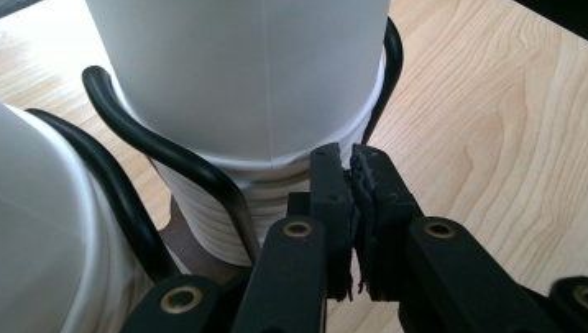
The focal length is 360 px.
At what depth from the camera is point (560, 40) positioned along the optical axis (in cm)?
32.6

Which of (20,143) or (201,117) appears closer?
(20,143)

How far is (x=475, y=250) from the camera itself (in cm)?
6.2

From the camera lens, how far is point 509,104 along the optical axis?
28.1 cm

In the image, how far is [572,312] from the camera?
0.169 ft

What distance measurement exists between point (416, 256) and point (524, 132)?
0.845ft

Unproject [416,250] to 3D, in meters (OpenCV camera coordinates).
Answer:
(0.024, 0.016, 0.067)

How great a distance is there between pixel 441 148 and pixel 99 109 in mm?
223

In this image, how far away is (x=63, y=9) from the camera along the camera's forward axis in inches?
12.16

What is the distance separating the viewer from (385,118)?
0.874 ft

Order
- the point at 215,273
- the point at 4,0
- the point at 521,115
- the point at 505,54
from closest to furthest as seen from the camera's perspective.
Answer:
the point at 215,273
the point at 521,115
the point at 505,54
the point at 4,0

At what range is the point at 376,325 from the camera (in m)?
0.194

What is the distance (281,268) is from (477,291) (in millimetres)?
31

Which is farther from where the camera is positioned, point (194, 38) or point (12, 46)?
point (12, 46)

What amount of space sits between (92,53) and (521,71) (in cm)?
35.6

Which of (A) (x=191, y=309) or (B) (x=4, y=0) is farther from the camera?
(B) (x=4, y=0)

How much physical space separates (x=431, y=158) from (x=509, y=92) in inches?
4.15

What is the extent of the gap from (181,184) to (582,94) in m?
0.339

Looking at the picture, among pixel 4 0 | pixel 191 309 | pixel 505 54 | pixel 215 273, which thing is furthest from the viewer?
pixel 4 0

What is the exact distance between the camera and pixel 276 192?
0.324ft

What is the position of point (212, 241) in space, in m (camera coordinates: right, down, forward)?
(-0.039, 0.036, 0.172)

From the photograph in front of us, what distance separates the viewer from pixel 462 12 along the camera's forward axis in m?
0.338

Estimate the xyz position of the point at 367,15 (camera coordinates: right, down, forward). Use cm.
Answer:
(1.7, -3.5, 8.1)
